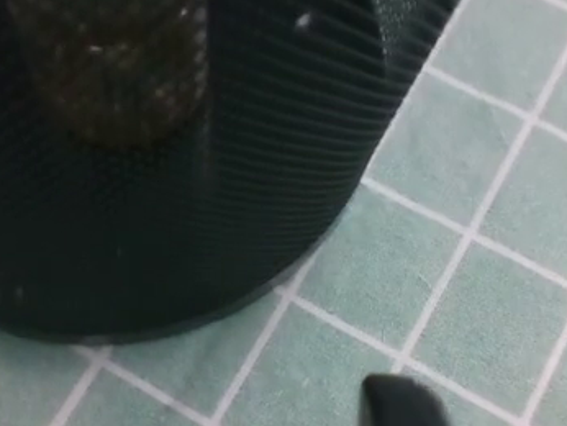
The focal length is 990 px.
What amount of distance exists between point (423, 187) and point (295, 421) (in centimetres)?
8.7

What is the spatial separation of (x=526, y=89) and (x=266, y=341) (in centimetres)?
12.3

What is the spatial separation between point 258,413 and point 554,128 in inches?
5.34

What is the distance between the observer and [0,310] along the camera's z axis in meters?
0.276

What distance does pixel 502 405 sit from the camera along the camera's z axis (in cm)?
29.8

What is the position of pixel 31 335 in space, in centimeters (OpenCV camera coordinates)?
(-7.5, 3.6, 29.0)

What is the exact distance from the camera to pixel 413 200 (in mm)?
321

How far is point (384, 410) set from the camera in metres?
0.103

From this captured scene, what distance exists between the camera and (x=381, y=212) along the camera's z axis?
1.047 ft

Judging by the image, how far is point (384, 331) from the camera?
1.000 feet

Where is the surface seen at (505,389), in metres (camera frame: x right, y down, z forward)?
(0.066, 0.053, 0.300)

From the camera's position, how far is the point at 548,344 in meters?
0.306

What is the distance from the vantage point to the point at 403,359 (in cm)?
30.2

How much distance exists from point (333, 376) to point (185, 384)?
4.5cm

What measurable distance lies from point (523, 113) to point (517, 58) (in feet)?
0.068

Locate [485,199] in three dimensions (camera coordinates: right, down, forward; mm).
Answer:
(64, -4, 323)

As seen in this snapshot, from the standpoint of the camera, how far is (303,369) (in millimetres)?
299

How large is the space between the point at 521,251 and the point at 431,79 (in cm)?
6.6
